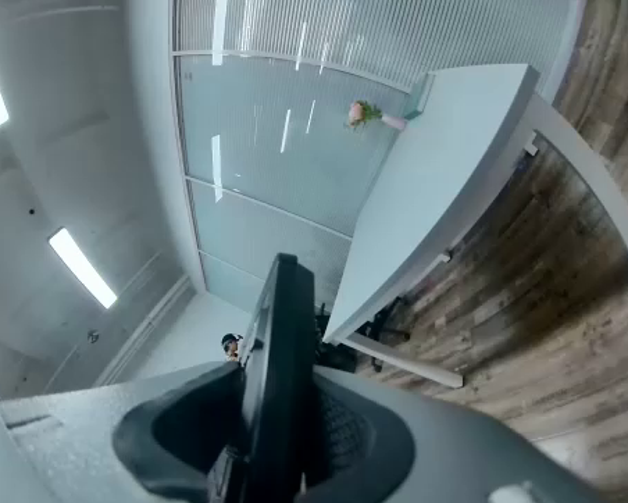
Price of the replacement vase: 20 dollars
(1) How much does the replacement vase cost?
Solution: 20 dollars
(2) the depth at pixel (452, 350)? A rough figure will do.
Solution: 1.1 metres
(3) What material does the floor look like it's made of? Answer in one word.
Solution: Wood
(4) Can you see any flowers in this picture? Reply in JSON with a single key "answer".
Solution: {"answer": "yes"}
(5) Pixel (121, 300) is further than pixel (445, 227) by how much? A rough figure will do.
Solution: 1.8 metres
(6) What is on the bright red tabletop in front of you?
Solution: The tabletop is white, with flowers in a vase.
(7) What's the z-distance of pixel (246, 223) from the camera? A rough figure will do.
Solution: 2.0 metres
